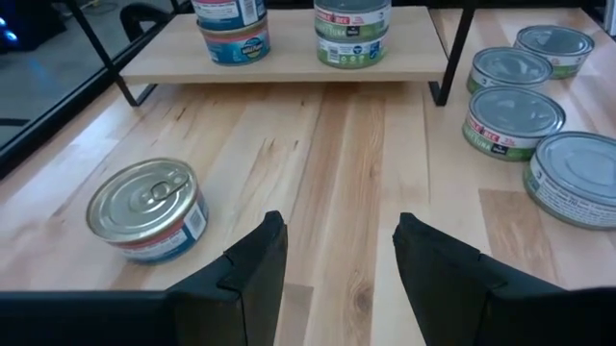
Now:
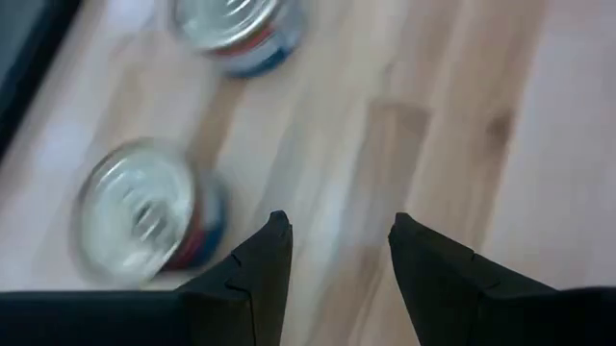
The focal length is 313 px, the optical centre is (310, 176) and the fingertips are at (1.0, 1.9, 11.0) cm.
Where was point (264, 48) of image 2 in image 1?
[174, 239]
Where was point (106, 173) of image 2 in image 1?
out of view
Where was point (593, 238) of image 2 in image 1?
out of view
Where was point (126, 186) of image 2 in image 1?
out of view
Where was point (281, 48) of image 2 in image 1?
[191, 237]
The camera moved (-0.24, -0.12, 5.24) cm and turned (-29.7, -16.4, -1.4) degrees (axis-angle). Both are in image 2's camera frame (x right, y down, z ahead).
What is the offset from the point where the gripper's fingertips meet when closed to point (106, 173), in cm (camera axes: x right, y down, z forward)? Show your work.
Match in image 1: out of view, so can't triangulate
Estimated depth ≈ 20.2 cm
Right of the camera ≈ -13.4 cm
Down from the camera ≈ -0.2 cm
From the fingertips = (right, down, depth) - fingertips = (-13.4, -0.2, 20.2) - (1.0, 1.9, 11.0) = (-14.4, -2.1, 9.2) cm
Between the fingers? no
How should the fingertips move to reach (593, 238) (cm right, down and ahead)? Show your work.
Match in image 1: out of view, so can't triangulate
Estimated depth ≈ 15.8 cm
Right of the camera ≈ 14.5 cm
Down from the camera ≈ 3.2 cm
From the fingertips = (right, down, depth) - fingertips = (14.5, 3.2, 15.8) - (1.0, 1.9, 11.0) = (13.5, 1.3, 4.8) cm
Between the fingers? no
